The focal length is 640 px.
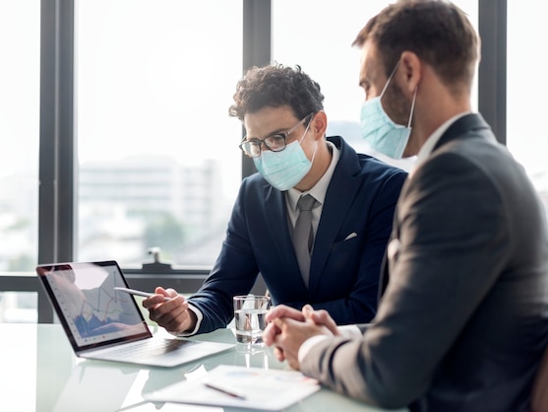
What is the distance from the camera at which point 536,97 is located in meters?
2.95

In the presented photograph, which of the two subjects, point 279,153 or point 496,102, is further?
point 496,102

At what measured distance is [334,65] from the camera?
9.92 feet

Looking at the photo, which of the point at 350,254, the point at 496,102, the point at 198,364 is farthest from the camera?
the point at 496,102

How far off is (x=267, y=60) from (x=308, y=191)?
3.44 feet

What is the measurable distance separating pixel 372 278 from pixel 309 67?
141cm

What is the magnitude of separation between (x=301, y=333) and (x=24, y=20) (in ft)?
8.64

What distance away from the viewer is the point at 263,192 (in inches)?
88.1

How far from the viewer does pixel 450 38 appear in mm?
1182

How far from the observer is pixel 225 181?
3108mm

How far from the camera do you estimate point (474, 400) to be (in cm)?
100

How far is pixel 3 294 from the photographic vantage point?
3198 millimetres

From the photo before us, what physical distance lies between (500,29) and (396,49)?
1.95 metres

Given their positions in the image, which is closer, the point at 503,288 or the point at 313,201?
the point at 503,288

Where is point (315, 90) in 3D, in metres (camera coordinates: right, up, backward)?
(0.15, 0.41, -2.24)

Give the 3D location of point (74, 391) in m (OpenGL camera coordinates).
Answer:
(-0.39, -0.36, -1.24)

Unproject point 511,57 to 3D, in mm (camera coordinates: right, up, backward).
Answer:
(1101, 688, -2954)

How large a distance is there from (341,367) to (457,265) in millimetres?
276

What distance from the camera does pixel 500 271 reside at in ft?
3.12

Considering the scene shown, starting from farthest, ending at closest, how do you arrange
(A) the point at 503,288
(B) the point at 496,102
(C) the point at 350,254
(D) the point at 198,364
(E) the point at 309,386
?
(B) the point at 496,102 → (C) the point at 350,254 → (D) the point at 198,364 → (E) the point at 309,386 → (A) the point at 503,288

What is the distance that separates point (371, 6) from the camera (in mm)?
3034

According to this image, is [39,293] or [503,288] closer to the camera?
[503,288]

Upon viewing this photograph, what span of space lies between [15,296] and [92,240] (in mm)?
476
